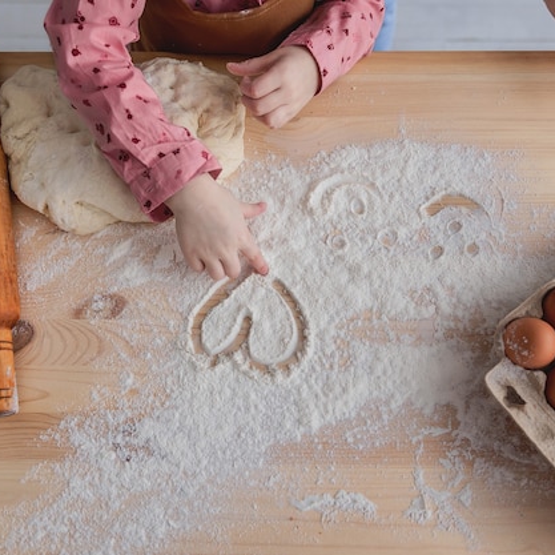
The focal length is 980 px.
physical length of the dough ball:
0.232 m.
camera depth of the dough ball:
0.940 m.
